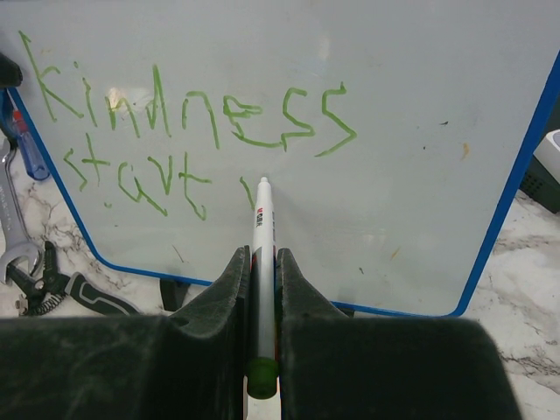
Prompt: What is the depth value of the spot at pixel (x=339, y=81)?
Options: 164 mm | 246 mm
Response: 164 mm

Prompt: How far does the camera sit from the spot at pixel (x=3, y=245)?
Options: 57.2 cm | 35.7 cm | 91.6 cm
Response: 35.7 cm

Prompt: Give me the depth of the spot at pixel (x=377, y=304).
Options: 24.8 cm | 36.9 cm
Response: 24.8 cm

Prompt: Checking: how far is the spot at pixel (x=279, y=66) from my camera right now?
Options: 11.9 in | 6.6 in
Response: 6.6 in

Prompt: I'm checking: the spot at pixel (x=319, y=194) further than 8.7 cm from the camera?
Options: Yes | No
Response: Yes

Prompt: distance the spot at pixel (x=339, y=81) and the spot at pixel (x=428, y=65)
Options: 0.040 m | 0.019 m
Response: 0.040 m

